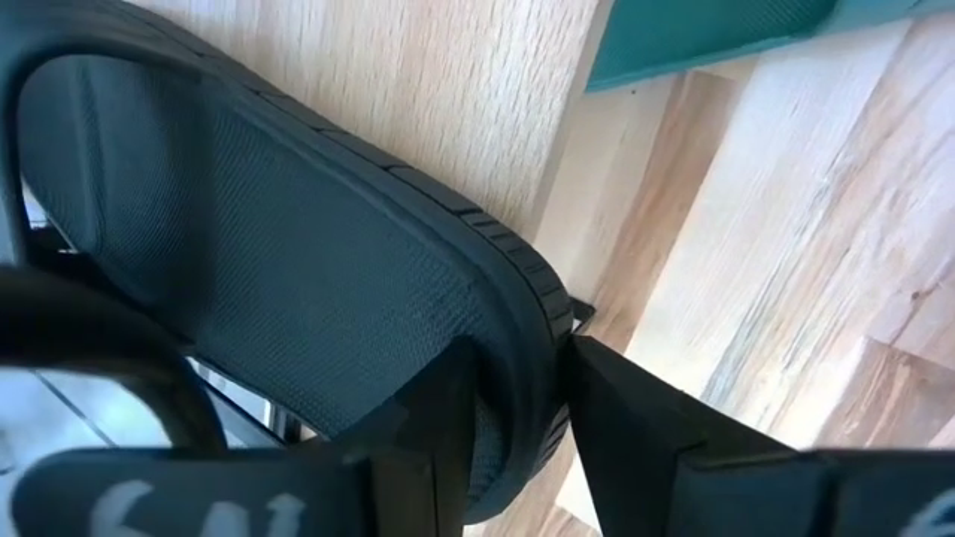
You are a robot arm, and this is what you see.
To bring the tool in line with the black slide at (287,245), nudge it left.
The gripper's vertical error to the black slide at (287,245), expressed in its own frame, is 0.8 in up.
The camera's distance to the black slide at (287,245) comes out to 4.8 in.
